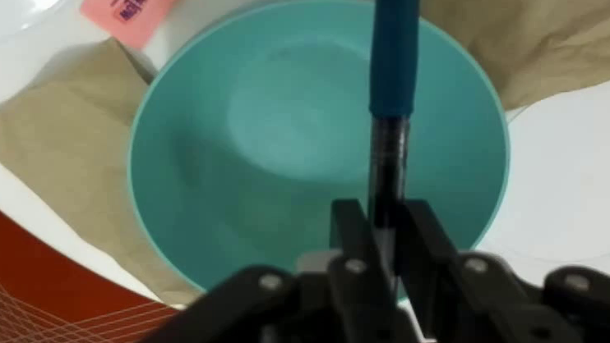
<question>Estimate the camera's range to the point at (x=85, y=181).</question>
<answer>33.9 cm</answer>
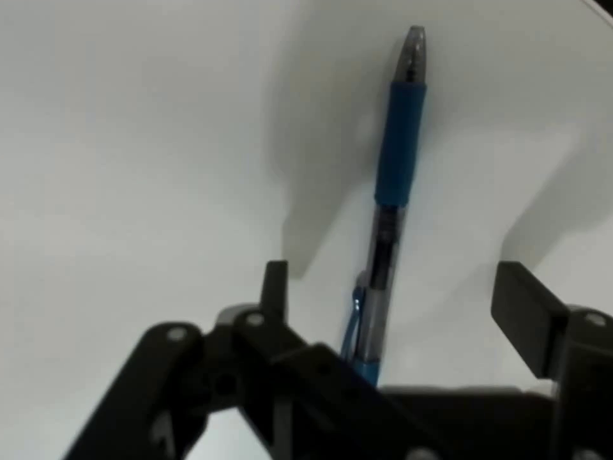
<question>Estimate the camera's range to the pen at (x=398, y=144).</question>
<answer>14.1 cm</answer>
